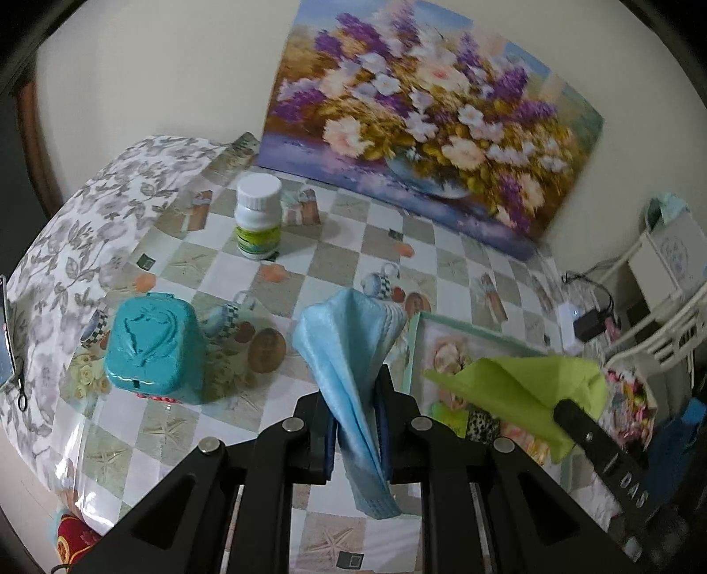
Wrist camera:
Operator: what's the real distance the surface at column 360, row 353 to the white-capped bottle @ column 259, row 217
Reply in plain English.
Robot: Looks like 0.237 meters.
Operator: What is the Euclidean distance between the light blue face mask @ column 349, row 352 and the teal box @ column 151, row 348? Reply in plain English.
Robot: They're about 0.165 meters apart.
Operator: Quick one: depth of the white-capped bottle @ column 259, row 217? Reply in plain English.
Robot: Depth: 0.277 meters.
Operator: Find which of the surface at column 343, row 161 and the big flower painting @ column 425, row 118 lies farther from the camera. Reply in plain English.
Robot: The surface at column 343, row 161 is more distant.
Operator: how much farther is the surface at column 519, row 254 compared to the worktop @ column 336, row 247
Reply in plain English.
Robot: The surface at column 519, row 254 is farther by 0.118 meters.
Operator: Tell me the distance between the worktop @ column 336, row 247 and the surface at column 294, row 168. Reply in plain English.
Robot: They're about 0.197 meters apart.
